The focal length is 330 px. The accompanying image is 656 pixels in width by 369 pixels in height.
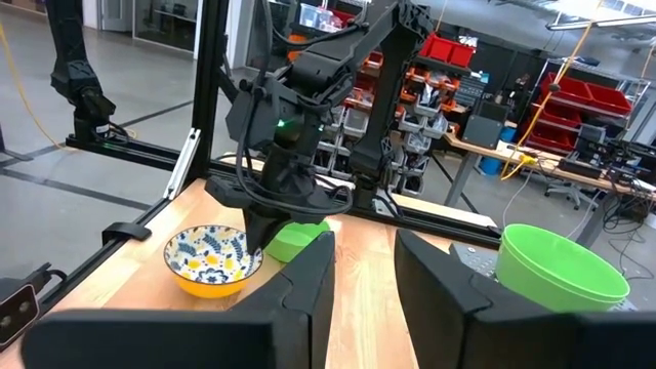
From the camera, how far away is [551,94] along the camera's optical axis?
172.97 inches

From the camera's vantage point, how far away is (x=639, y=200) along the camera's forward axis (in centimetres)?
228.6

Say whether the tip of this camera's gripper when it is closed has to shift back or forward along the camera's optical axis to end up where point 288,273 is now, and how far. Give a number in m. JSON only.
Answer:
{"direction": "back", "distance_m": 0.036}

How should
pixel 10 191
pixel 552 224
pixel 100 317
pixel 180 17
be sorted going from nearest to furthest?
pixel 100 317, pixel 10 191, pixel 552 224, pixel 180 17

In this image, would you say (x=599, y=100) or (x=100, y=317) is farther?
(x=599, y=100)

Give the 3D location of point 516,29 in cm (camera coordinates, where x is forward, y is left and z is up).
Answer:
(475.8, -271.6, 232.6)

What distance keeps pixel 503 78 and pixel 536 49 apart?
56.1cm

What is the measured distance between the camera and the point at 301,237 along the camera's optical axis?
1.915 ft

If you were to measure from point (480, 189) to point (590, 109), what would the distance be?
194.0cm

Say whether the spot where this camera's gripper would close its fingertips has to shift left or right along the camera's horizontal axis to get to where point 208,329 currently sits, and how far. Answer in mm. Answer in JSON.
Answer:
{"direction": "left", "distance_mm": 23}

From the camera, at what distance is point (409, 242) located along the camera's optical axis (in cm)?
9.4

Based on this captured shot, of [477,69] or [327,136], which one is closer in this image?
[327,136]

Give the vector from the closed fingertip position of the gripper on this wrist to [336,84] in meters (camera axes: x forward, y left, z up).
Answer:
(0.288, 0.002, 0.144)

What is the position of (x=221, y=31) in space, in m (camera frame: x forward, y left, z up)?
(0.612, 0.201, 0.294)

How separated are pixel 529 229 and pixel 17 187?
9.106ft

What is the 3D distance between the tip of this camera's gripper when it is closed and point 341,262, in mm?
488

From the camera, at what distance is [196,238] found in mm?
477

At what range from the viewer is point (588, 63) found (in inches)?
180.31

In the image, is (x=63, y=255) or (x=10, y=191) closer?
(x=63, y=255)

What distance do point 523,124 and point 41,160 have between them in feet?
17.50

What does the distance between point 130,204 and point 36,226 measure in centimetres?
48.7

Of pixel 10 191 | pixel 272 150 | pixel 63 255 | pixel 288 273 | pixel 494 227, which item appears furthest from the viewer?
pixel 10 191

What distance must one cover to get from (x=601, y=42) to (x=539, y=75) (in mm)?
1089

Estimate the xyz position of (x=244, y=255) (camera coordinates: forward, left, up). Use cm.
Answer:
(47.9, 12.4, -9.7)

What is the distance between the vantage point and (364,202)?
74.9 cm

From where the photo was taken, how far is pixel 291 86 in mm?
408

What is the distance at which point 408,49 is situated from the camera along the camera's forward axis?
22.25 inches
